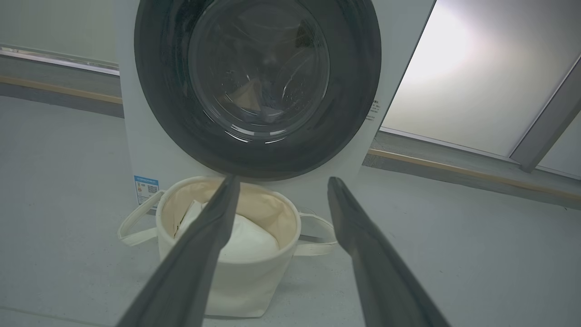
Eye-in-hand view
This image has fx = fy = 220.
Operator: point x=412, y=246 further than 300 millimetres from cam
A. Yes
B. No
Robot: A
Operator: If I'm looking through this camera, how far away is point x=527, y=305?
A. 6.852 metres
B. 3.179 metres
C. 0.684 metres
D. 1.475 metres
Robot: C
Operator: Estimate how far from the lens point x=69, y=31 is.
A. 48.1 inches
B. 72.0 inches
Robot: A
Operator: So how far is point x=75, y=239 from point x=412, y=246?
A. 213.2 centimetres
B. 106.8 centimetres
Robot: B
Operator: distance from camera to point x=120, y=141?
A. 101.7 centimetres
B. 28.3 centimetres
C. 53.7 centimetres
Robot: A
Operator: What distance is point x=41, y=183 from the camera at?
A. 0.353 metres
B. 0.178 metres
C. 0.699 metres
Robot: C
